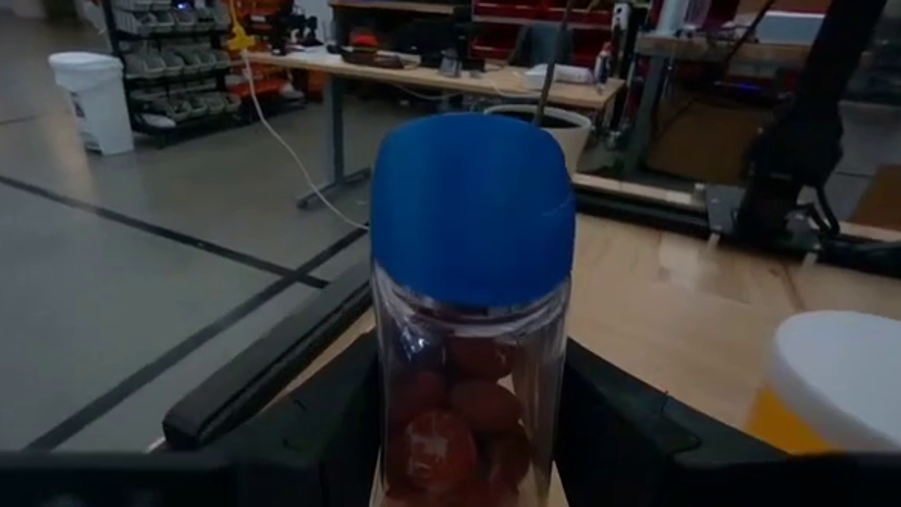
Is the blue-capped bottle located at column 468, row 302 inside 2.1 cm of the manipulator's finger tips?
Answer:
No.
